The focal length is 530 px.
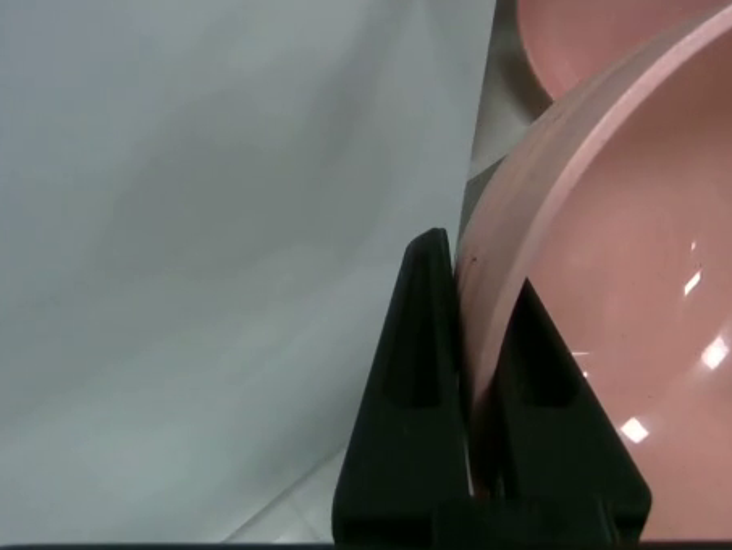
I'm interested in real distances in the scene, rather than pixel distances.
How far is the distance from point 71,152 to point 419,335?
102 mm

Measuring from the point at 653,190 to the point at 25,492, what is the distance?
0.262 m

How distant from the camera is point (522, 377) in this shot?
0.299 feet

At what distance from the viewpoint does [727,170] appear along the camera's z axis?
0.456 ft

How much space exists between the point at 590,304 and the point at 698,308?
3.7cm

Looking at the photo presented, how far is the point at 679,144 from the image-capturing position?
0.134m

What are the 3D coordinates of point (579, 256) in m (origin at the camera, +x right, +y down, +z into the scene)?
(0.062, -0.005, 0.148)

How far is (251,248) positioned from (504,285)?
144mm

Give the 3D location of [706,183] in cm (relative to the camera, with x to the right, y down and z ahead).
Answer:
(9.8, -2.6, 14.2)

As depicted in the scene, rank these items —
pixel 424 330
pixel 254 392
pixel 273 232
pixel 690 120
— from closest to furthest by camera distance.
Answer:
pixel 424 330, pixel 690 120, pixel 273 232, pixel 254 392

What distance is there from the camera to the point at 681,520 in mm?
147

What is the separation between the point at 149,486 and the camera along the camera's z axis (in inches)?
11.77

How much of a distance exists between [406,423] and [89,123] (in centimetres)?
11.2

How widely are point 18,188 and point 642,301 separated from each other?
17.4cm

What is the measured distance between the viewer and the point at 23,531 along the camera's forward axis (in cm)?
25.0

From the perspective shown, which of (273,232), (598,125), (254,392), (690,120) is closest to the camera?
(598,125)

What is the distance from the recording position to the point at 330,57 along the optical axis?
172mm

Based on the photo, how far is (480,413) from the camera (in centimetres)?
8.9

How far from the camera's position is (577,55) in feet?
1.189

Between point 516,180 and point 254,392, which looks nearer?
point 516,180

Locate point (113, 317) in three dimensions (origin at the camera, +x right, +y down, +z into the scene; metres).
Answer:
(-0.086, 0.015, 0.192)

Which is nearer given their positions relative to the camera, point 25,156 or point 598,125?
point 598,125
